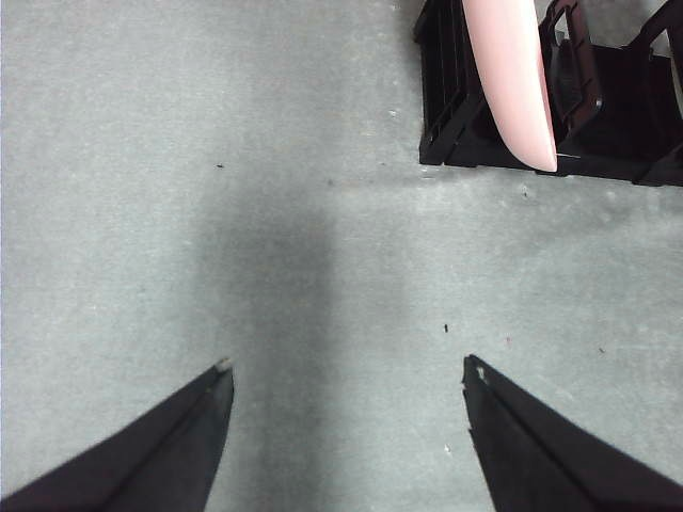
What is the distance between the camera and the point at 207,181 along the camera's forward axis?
311mm

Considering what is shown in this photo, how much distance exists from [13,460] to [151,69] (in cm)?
24.6

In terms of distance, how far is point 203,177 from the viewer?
31.1cm

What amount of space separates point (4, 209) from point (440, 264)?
0.27 m

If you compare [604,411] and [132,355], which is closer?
[132,355]

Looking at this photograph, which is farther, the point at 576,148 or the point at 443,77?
the point at 576,148

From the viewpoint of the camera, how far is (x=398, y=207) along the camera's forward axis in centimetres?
33.3

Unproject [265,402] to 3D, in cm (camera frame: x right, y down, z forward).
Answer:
(-4.8, 8.4, 27.9)

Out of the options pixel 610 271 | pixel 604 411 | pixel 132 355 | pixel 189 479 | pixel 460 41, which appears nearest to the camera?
pixel 189 479

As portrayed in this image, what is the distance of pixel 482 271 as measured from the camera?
0.33m

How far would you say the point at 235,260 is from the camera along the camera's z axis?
0.30 metres

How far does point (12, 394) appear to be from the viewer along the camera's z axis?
256 mm

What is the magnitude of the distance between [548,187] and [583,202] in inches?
1.15

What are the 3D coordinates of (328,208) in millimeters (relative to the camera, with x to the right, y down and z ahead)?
(-14, -32, 322)

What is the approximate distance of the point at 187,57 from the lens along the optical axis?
335 millimetres

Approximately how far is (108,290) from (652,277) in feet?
1.20

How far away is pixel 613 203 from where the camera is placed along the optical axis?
369mm

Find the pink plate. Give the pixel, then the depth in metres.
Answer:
(511,74), 0.220 metres
